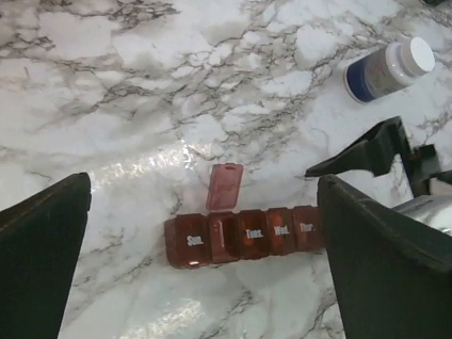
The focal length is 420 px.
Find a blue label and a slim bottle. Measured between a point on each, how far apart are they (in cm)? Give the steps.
Blue label: at (356, 79), depth ≈ 47.0 cm
Slim bottle: at (391, 68), depth ≈ 43.3 cm
Offset across the image ≈ 2.6 cm
Depth offset = 47.0 − 43.3 = 3.7 cm
Distance = √(offset across the image² + depth offset²) = √(2.6² + 3.7²) = 4.5 cm
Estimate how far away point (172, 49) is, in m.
0.38
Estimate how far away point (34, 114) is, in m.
0.30
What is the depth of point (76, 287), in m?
0.28
